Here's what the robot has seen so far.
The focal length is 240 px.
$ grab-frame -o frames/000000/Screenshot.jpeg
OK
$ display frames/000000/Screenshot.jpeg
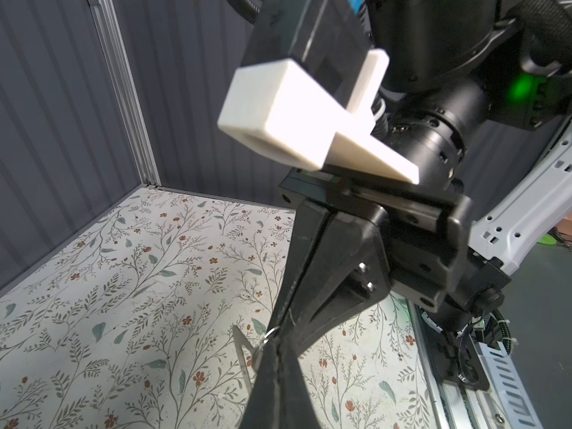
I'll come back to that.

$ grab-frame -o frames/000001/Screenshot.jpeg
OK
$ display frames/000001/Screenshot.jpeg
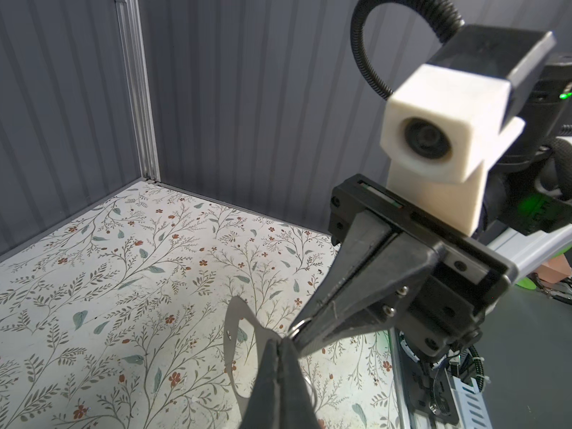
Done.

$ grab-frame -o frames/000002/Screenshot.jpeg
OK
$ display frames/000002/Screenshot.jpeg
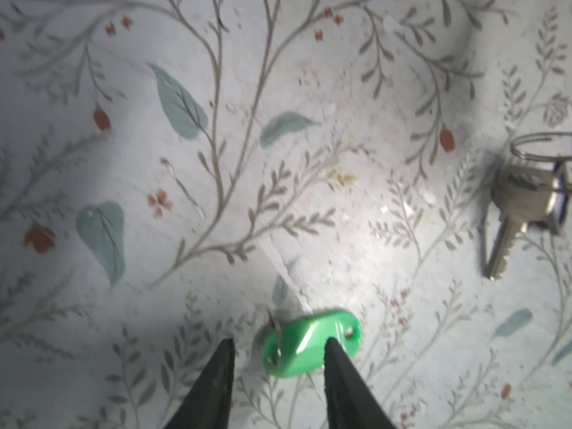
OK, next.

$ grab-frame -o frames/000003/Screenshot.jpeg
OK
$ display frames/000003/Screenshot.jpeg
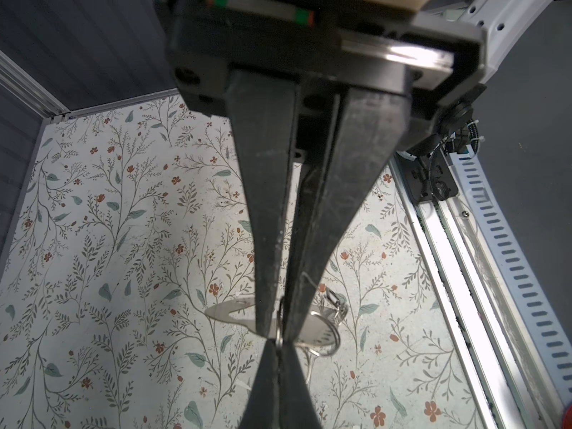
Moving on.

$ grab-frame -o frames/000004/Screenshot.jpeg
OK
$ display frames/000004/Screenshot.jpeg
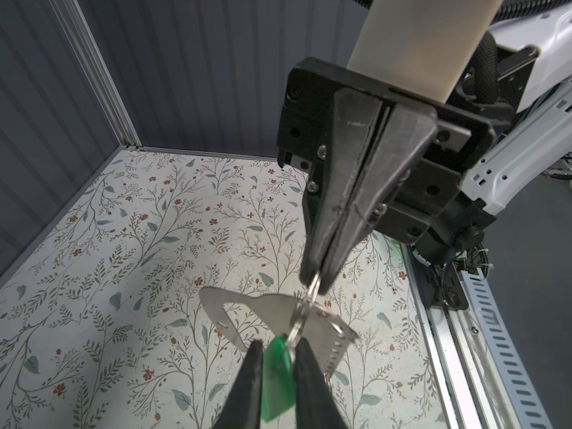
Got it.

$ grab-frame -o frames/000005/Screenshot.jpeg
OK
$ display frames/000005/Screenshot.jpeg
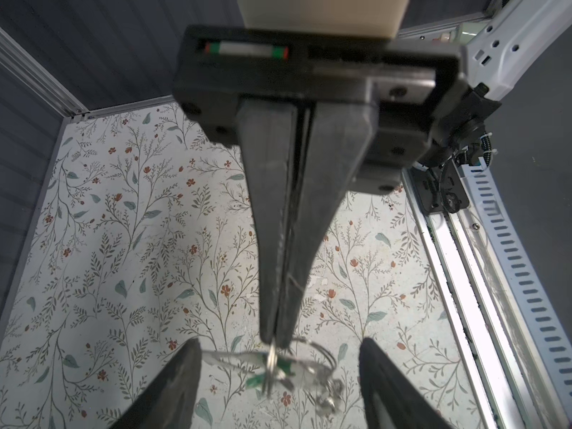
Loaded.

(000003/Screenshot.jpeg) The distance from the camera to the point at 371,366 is 0.316 m.
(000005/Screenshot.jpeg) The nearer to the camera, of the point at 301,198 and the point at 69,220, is the point at 301,198.
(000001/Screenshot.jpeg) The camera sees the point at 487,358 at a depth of 0.448 m.
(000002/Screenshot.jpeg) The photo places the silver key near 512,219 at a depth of 0.118 m.
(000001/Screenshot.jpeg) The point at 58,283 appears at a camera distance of 0.405 m.
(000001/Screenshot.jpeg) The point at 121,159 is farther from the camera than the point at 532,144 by 0.516 m.
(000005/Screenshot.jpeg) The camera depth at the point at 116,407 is 0.336 m.
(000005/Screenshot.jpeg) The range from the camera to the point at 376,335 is 0.339 m.
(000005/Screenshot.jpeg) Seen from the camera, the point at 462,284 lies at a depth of 0.355 m.
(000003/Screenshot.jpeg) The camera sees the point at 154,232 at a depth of 0.414 m.
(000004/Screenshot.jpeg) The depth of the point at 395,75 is 0.120 m.
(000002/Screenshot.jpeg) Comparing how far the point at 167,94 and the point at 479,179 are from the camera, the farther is the point at 479,179.
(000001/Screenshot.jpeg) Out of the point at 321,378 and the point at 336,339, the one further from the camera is the point at 321,378.
